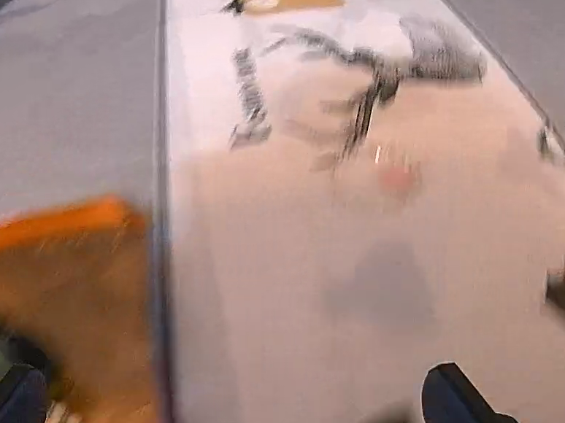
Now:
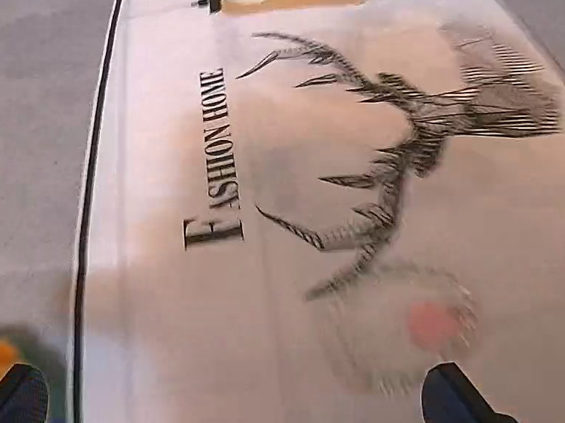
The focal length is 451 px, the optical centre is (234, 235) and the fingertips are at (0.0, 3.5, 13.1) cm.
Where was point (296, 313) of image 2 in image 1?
[306, 177]
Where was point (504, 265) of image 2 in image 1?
[440, 152]
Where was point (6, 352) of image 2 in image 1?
[110, 206]
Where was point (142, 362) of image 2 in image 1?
[210, 209]
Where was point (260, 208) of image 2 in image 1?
[280, 123]
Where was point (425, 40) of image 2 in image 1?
[387, 28]
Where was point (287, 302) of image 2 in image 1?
[300, 172]
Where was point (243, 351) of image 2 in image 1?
[275, 197]
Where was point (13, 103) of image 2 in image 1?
[89, 70]
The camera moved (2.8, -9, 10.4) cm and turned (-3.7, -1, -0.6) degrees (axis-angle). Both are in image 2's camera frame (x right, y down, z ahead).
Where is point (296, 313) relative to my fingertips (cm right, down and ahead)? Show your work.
In image 1: (306, 177)
Lens distortion: small
Without the rotation = (306, 177) rotated by (3.7, 1, 0.6) degrees = (316, 148)
Shift in y = 148 − 313 = -165 px
Pixels from centre = 148 − 235 = -87 px
Depth = (focal length × move down − pixels from centre × move ahead) ÷ shift = (451 × (-9) − (-87) × 10.4) ÷ (-165) = (-4059 − (-904.8)) ÷ (-165) = -3154.2 ÷ (-165) = 19.1 cm
Right of the camera = (x − centre x) × depth ÷ focal length = (296 − 234) × 19.1 ÷ 451 = 2.6 cm
Down from the camera = (y − centre y) × depth ÷ focal length = (313 − 235) × 19.1 ÷ 451 = 3.3 cm
Offset = (right, down, depth) − fingertips = (2.6, 3.3, 19.1) − (0.0, 3.5, 13.1) = (2.6, -0.2, 6.0) cm
Between the fingers? no
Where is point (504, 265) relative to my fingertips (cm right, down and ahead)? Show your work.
In image 1: (440, 152)
Lens distortion: too large to triangulate
Estimated depth ≈ 18.2 cm
Right of the camera ≈ 12.5 cm
Down from the camera ≈ 1.4 cm
Offset = (right, down, depth) − fingertips = (12.5, 1.4, 18.2) − (0.0, 3.5, 13.1) = (12.5, -2.1, 5.1) cm
Between the fingers? no
